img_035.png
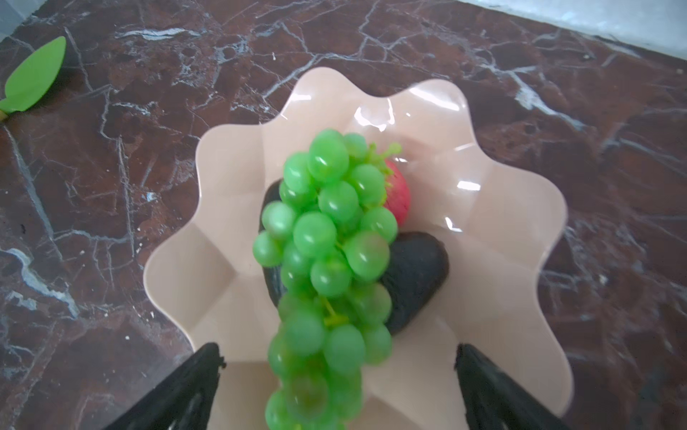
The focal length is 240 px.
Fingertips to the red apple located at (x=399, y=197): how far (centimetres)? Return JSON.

{"answer_cm": 10.6}

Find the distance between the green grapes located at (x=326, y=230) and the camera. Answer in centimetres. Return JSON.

{"answer_cm": 10.3}

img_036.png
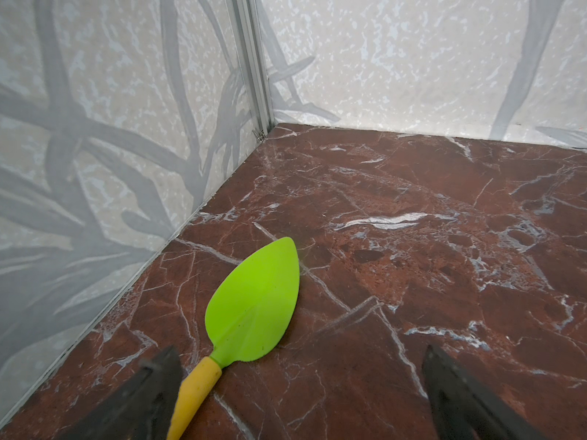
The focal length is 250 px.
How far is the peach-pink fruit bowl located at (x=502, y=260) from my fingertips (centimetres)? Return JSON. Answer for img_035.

{"answer_cm": 13.1}

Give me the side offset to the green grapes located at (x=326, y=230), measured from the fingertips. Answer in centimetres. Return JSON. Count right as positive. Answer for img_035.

{"right_cm": -0.2}

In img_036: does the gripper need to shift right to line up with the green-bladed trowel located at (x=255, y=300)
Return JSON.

{"answer": false}

